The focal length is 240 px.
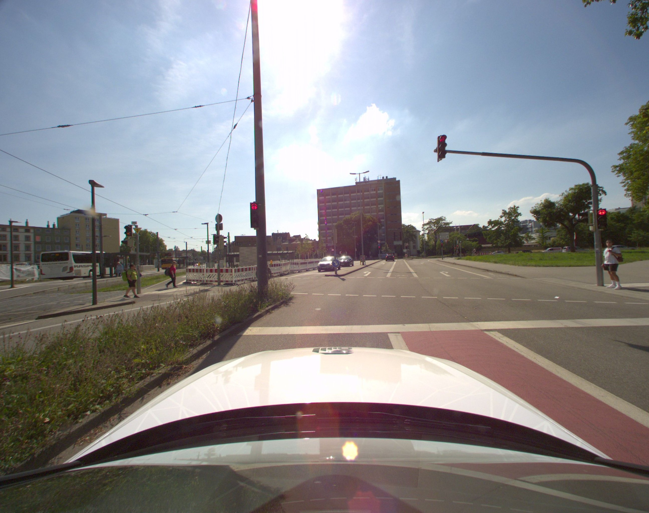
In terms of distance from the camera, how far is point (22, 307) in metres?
9.89

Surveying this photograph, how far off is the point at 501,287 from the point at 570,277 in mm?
5689

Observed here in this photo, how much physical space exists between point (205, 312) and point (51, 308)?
10127mm

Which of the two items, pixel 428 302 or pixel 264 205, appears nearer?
pixel 428 302

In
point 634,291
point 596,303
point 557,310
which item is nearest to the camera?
point 557,310

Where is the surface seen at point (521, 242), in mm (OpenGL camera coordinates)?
(60336, 3953, -76106)

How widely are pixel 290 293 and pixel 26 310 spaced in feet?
33.1

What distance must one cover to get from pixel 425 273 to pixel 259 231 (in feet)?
46.8

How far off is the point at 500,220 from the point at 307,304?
90.1 m

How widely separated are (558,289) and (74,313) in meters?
17.7

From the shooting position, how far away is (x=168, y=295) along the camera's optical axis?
1178cm

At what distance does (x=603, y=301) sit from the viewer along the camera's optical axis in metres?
7.28

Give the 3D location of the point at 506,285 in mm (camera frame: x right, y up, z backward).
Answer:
(8215, -1369, -11210)

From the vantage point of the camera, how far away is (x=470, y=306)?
6986 millimetres

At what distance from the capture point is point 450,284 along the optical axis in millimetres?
11589

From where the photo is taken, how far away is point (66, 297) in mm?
12861

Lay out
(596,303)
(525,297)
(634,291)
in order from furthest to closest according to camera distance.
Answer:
(634,291) → (525,297) → (596,303)

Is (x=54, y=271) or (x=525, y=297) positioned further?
(x=54, y=271)

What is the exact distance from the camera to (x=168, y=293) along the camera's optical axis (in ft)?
40.4

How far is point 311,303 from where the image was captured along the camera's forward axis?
7.64 metres

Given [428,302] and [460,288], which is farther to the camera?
[460,288]

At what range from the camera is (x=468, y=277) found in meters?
14.6

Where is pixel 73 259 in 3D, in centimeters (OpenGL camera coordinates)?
(-2720, -51, -2586)
